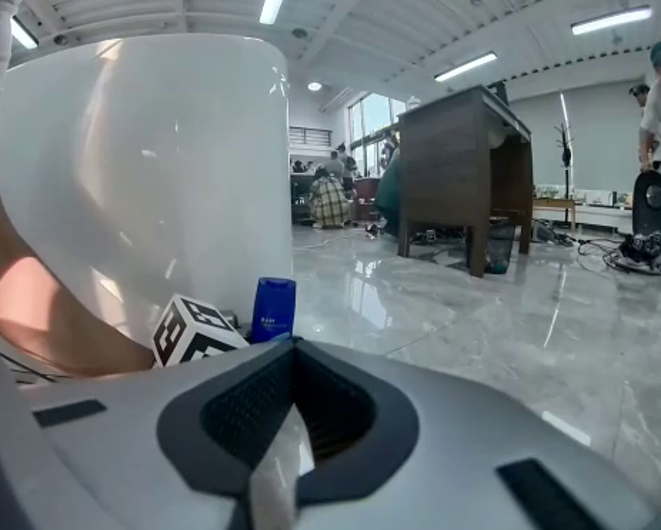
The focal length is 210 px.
Question: From this vantage point, how far off is the bottle at (273,309)? In centimetres, please.
Answer: It's roughly 28 centimetres from the lens.

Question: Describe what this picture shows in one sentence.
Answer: A wide-angle view from a grey gripper shows a large glossy white tub-like object, a blue bottle, a black-and-white patterned cube and a person's arm, with a dark wooden desk and several people further back in a bright room.

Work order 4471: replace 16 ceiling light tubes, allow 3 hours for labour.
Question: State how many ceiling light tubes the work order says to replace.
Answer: The work order says to replace 16 ceiling light tubes.

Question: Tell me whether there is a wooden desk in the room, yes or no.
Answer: Yes, there is.

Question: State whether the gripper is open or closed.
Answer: It's unclear from this view.

Question: Find the distance between the bathtub at (163,177) and the camera. In centimetres, please.
Answer: The camera is 25 centimetres from the bathtub at (163,177).

